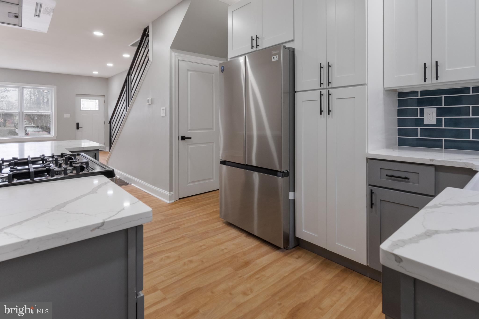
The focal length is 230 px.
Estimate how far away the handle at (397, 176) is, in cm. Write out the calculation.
Endpoints: (385, 175), (409, 178)
Physical size ~ 16.2 cm
Size in pixels = sqrt((409 - 385)**2 + (178 - 175)**2) = 24 px
Distance from the camera = focal length * physical size / size in pixels = 230 * 16.2 / 24 = 155.2 cm
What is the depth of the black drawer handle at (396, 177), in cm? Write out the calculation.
Endpoints: (385, 175), (409, 178)
Physical size ~ 16.2 cm
Size in pixels = sqrt((409 - 385)**2 + (178 - 175)**2) = 24 px
Distance from the camera = focal length * physical size / size in pixels = 230 * 16.2 / 24 = 155.2 cm
